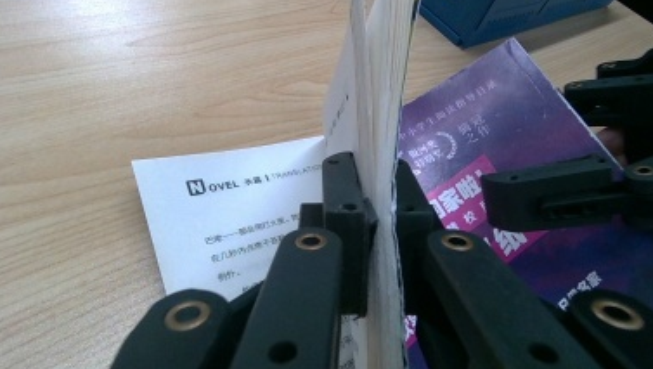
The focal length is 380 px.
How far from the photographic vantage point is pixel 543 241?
14.9cm

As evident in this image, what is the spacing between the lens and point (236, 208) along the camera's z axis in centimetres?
14.7

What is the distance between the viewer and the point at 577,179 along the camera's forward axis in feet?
0.417

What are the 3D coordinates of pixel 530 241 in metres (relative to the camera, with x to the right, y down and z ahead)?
(0.084, 0.023, 0.150)

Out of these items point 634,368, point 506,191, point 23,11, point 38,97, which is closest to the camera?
point 634,368

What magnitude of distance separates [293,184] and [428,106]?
0.074m

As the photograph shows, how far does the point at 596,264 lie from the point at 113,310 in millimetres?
171

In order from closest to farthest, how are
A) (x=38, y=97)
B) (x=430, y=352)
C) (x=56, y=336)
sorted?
(x=430, y=352) → (x=56, y=336) → (x=38, y=97)

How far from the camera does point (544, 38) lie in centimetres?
30.0

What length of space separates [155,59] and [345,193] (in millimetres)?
142

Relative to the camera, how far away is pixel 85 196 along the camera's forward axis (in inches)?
5.39

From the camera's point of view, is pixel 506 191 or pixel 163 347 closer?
pixel 163 347

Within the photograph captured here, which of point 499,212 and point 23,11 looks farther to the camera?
point 23,11

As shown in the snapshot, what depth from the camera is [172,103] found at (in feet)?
0.562

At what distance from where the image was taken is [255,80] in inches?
7.56

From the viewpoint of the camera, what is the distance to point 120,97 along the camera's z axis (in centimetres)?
16.6

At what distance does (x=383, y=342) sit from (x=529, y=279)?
93 millimetres

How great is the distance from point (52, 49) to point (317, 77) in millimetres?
123

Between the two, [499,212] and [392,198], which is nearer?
[392,198]

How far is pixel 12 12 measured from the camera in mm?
180

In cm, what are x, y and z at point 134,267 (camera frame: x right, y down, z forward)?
(-6.4, 2.8, 12.7)

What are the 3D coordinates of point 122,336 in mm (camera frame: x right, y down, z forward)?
(-62, 46, 114)

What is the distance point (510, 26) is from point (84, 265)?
0.302 metres
